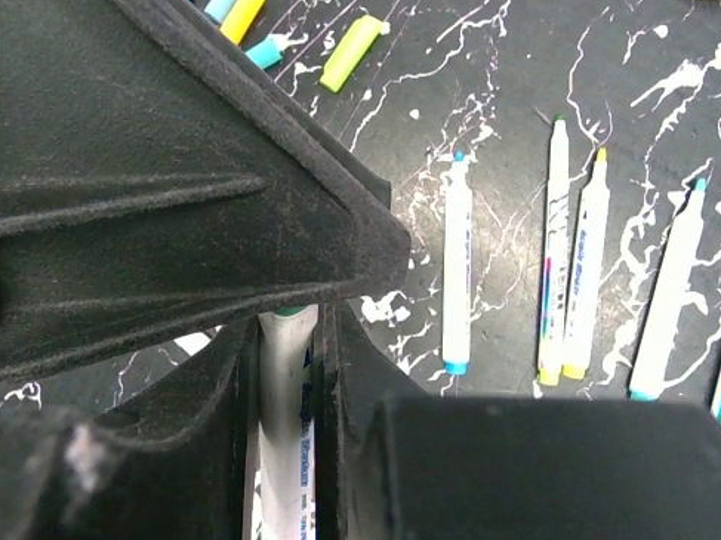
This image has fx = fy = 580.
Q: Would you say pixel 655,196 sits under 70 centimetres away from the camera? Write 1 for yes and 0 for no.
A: 1
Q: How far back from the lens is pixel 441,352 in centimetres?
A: 30.2
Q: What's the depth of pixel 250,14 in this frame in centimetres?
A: 30.1
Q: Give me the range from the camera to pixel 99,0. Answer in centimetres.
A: 7.2
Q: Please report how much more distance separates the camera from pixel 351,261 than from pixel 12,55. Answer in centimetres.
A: 3.4
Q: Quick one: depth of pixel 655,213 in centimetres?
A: 29.1
